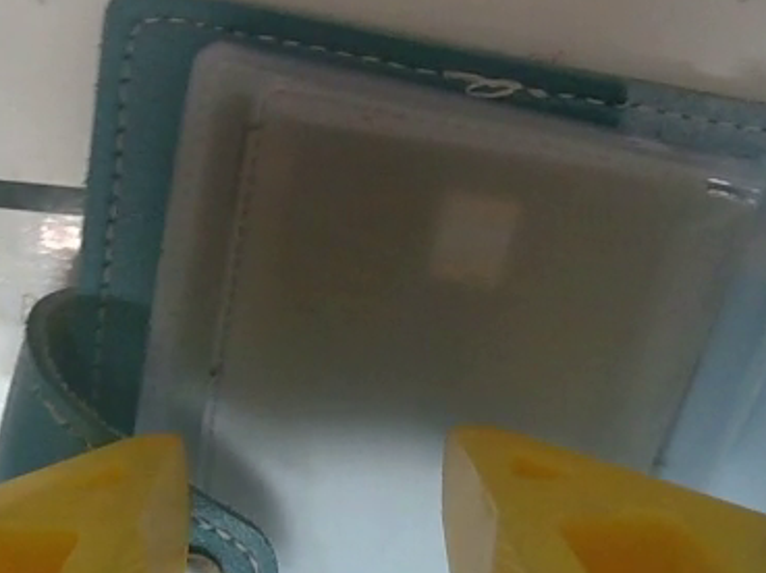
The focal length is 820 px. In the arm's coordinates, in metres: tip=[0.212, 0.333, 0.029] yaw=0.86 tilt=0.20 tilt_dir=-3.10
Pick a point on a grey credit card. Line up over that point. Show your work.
Grey credit card: at (463, 291)
Where the gripper would land: (324, 423)
Error right in the picture ≈ 0.016 m
Error up in the picture ≈ 0.019 m
Picture right, in the arm's axes = (cos(yaw), sin(yaw)) = (cos(0.86), sin(0.86)) = (0.652, 0.758)
Picture up, in the arm's axes = (-sin(yaw), cos(yaw)) = (-0.758, 0.652)
Move = error right · picture right + error up · picture up = 0.016 · (0.652, 0.758) + 0.019 · (-0.758, 0.652) = (-0.004, 0.025) m
Target = tip + move = (0.212, 0.333) + (-0.004, 0.025) = (0.208, 0.358) m
Length of the move = √((-0.004)² + 0.025²) = 0.025 m
Lined up to begin with (within 0.02 m)? 0.025 ≥ 0.02, so no
